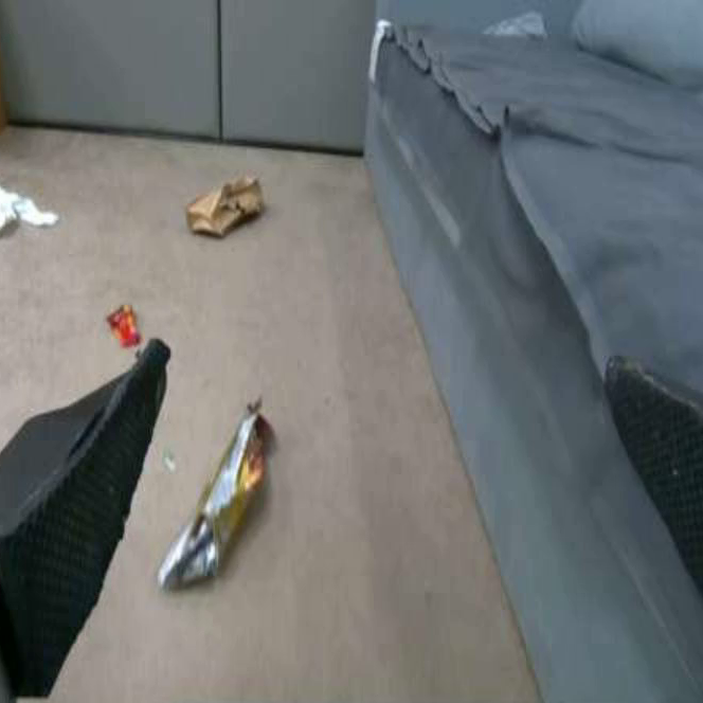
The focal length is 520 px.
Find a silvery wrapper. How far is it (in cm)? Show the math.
Location: (222, 502)
Edge pixels: (179, 588), (267, 423)
Size in pixels = sqrt((267 - 179)**2 + (588 - 423)**2) = 187 px
Actual size ~ 19.3 cm
Depth = focal length * actual size / size in pixels = 520 * 19.3 / 187 = 53.7 cm
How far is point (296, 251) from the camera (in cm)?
101.5
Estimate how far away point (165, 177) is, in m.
1.23
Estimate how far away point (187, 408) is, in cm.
65.6
